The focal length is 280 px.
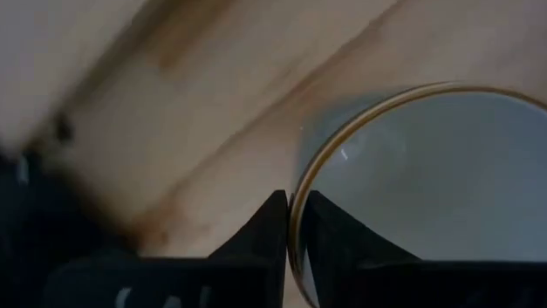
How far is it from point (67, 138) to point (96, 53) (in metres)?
0.098

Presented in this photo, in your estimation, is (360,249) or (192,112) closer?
(360,249)

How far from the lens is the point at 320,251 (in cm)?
8.2

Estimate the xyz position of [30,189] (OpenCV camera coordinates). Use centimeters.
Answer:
(-18.2, 2.7, 20.8)

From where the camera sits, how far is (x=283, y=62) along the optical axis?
7.43 inches

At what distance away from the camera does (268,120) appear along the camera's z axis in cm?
20.0

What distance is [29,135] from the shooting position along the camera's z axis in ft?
0.545

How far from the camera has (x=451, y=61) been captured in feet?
0.595

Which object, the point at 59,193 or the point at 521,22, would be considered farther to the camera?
the point at 59,193

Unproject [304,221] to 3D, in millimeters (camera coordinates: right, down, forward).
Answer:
(10, 23, 95)

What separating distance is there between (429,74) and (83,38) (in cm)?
20.6

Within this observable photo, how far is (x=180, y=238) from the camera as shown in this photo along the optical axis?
0.231m

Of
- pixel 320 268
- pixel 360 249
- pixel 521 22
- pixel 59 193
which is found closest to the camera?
pixel 360 249

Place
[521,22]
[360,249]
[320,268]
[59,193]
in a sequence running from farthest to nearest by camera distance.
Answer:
[59,193] > [521,22] > [320,268] > [360,249]

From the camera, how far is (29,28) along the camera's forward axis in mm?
149

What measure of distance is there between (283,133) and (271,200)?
0.111 meters

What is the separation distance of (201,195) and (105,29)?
125mm

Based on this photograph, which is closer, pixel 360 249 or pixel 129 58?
pixel 360 249

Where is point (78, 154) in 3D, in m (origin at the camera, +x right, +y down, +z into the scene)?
(-0.152, 0.000, 0.217)

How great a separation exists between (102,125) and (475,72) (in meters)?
0.262

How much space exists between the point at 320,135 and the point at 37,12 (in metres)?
0.176

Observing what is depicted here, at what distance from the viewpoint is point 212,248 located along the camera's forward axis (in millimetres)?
232

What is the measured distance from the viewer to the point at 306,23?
7.14 inches
